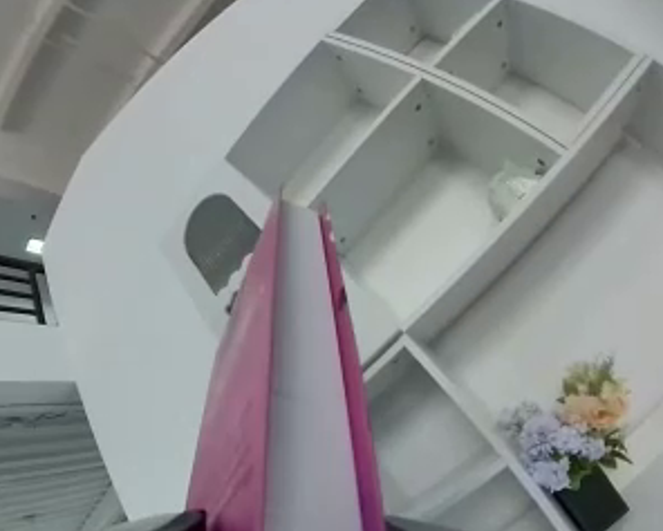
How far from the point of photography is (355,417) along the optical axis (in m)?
0.094

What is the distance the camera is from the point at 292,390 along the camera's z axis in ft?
0.306

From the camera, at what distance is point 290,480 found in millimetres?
75

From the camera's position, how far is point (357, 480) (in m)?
0.080

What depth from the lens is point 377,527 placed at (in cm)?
7.2

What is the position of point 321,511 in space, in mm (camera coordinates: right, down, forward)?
(-1, 61, 71)

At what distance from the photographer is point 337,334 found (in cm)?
11.1

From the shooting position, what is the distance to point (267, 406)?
0.287ft

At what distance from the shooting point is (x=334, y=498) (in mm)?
75

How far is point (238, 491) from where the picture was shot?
7.9 centimetres
